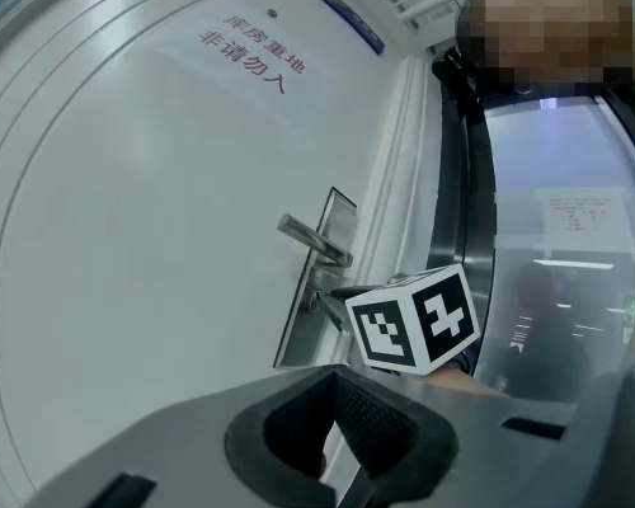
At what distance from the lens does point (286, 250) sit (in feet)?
0.963

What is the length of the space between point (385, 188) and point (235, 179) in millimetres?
302

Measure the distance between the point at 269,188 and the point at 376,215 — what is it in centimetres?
21.5

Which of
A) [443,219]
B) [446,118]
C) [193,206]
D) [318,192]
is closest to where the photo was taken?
[193,206]

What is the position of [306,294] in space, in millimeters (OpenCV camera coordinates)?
(-18, 65, 305)

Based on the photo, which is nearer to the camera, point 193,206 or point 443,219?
point 193,206

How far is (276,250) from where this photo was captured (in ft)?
0.932

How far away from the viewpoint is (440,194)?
0.597 meters

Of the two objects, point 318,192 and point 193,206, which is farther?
point 318,192

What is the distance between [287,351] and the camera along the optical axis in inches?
11.05

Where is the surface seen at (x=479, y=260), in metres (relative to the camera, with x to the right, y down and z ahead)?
(0.534, 0.011, 0.515)

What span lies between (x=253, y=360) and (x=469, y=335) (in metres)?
0.272

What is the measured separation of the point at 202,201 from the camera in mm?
227

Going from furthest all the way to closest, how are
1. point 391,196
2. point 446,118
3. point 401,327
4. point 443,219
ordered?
1. point 446,118
2. point 443,219
3. point 391,196
4. point 401,327

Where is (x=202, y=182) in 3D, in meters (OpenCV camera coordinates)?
(-0.149, -0.096, 0.226)

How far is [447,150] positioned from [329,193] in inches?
26.21

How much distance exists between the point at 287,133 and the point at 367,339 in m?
0.327

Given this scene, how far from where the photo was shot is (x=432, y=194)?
0.571 metres

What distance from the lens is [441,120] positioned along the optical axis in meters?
0.725

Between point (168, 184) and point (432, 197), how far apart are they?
676 millimetres

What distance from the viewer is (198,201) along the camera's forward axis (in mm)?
224

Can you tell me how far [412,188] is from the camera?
43.6 cm

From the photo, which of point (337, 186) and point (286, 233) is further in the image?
point (337, 186)
